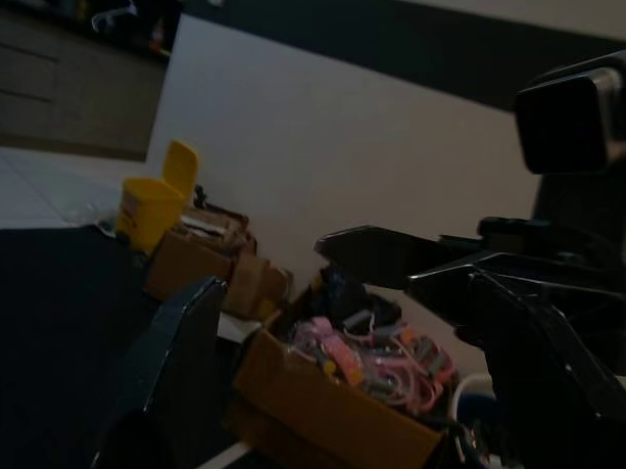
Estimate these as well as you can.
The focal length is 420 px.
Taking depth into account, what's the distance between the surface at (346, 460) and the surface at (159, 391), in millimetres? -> They're about 918 millimetres apart.
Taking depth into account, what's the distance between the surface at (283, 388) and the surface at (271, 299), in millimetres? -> They're about 345 millimetres apart.
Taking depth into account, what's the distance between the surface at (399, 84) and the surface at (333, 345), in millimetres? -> They're about 711 millimetres apart.
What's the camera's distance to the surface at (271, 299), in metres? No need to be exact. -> Around 1.20 metres.
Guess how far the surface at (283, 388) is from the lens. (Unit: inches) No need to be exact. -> About 35 inches from the camera.
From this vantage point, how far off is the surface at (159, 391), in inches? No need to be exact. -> Depth: 3 inches.
